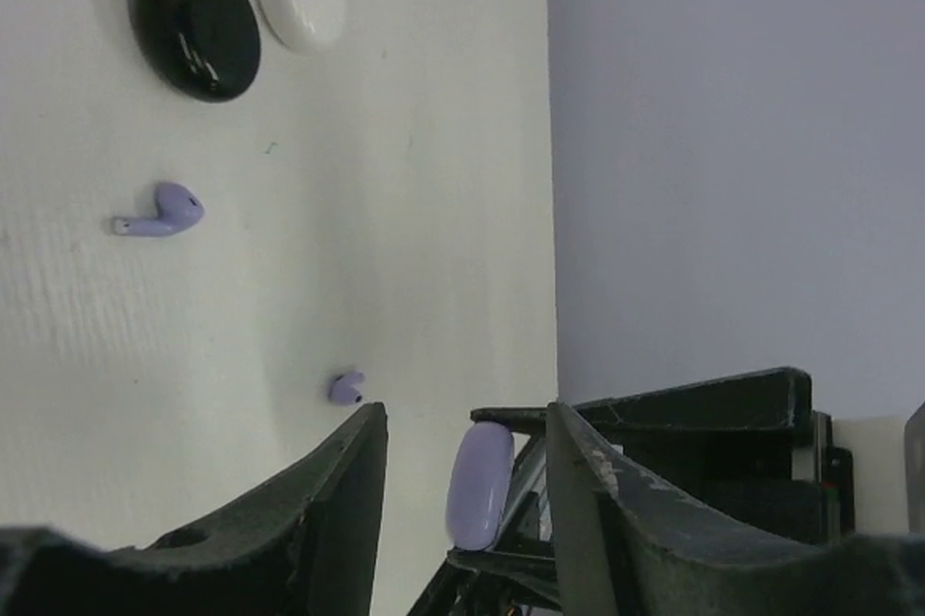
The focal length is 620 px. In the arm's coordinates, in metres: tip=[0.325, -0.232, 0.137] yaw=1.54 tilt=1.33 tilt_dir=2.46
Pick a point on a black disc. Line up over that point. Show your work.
Black disc: pixel (192, 16)
Going straight down, the gripper lands at: (95, 392)
Gap right in the picture: about 0.017 m
Gap up in the picture: about 0.127 m
Picture right, in the arm's axes = (cos(yaw), sin(yaw)) = (cos(1.54), sin(1.54)) = (0.031, 1.000)
Picture up, in the arm's axes = (-sin(yaw), cos(yaw)) = (-1.000, 0.031)
Move = gap right * picture right + gap up * picture up = 0.017 * (0.031, 1.000) + 0.127 * (-1.000, 0.031) = (-0.126, 0.021) m
Goal = tip + move = (0.325, -0.232) + (-0.126, 0.021) = (0.199, -0.211) m
Length of the move = sqrt((-0.126)^2 + 0.021^2) = 0.128 m
Lined up before the move (within 0.02 m)? 0.128 >= 0.02, so no
